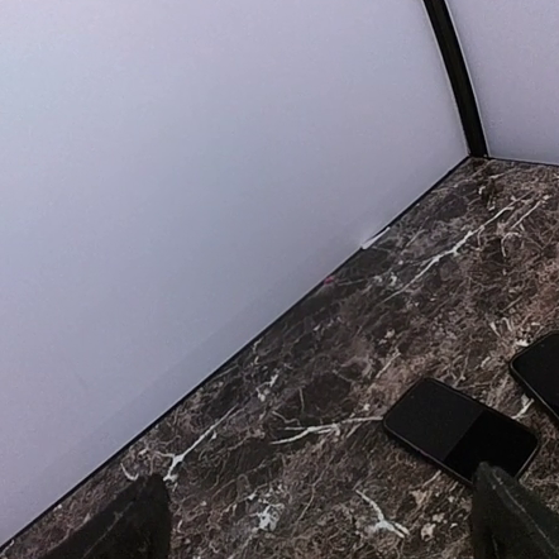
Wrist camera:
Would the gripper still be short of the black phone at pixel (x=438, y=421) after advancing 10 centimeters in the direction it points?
Yes.
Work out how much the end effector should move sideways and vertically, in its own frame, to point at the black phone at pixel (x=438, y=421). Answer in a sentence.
To line the gripper up with the black phone at pixel (x=438, y=421) in its own frame, it should move 11.7 centimeters to the right and 20.4 centimeters down.
